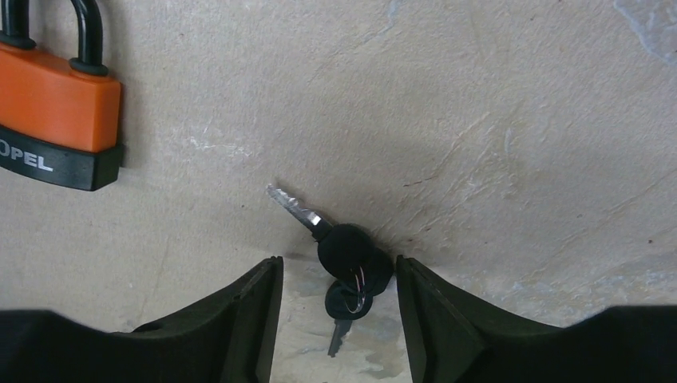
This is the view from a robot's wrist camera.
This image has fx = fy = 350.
Question for the scene: gripper goes 0.04m ahead in its facing direction — is the padlock still beyond it? Return a boolean.

False

The black shackle sideways from the fingers: how far? In metres, please.

About 0.086m to the left, I think.

Is the black shackle beyond where the jaws end up after a 0.08m advance along their pointing direction? Return a boolean.

False

Before grasping the padlock, should you move the gripper right? Return a boolean.

False

